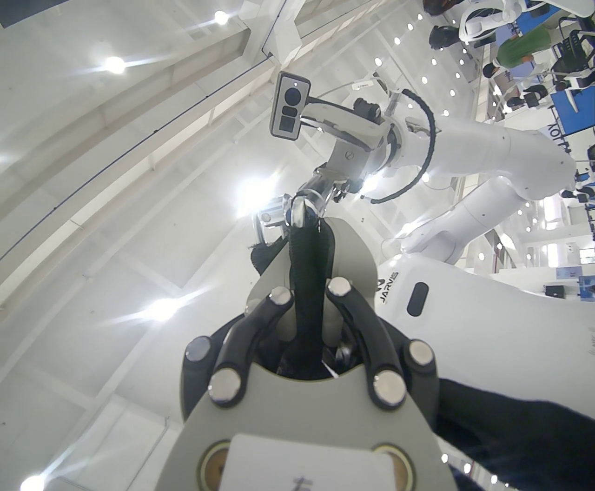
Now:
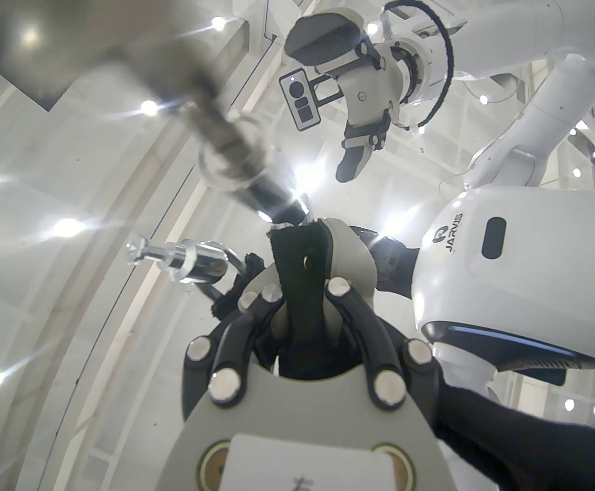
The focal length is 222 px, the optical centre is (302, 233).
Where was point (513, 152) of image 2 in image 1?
[441, 234]
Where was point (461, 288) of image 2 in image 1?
hidden
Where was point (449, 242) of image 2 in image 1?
[383, 294]
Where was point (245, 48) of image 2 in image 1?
[239, 51]
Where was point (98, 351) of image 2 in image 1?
out of view
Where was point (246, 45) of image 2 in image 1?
[241, 49]
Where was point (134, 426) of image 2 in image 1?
out of view
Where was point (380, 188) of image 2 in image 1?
hidden
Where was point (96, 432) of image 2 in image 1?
out of view
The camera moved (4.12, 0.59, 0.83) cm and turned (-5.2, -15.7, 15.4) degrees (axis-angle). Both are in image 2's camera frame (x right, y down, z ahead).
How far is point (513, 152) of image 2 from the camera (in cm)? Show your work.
Same point in image 1: (441, 234)
Lens distortion: too large to triangulate
Depth ≈ 36.0 cm
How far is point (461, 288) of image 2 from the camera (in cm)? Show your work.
Same point in image 1: hidden, so can't triangulate
Depth ≈ 31.1 cm
